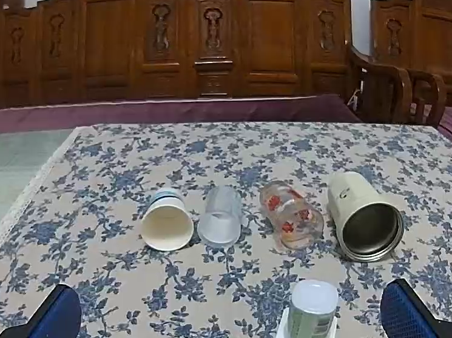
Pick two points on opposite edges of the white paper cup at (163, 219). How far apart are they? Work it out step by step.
Physical size ≈ 6.8 cm
Edge pixels: (145, 213), (193, 229)
Size in the image = √((193 - 145)² + (229 - 213)²) = 51 px
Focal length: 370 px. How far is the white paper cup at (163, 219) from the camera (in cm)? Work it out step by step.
Depth = focal length · physical size / size in the image = 370 · 6.8 / 51 = 49.3 cm
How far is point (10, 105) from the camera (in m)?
1.530
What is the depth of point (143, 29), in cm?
146.7
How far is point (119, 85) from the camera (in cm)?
152.3
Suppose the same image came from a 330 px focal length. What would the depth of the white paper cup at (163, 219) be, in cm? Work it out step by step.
Depth = focal length · physical size / size in the image = 330 · 6.8 / 51 = 44.0 cm
